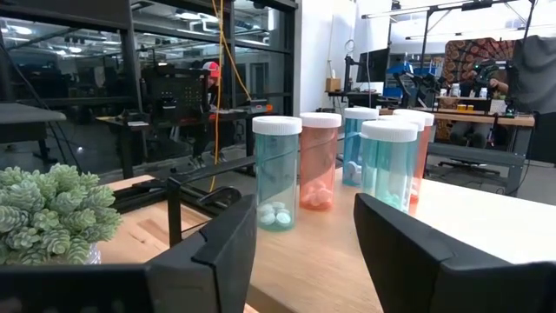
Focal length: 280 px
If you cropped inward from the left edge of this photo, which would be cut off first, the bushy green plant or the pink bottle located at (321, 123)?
The bushy green plant
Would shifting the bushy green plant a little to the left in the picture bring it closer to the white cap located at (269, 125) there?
No
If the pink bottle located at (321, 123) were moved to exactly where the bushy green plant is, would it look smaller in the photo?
Yes
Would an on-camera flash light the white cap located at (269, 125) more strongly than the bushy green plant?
Yes
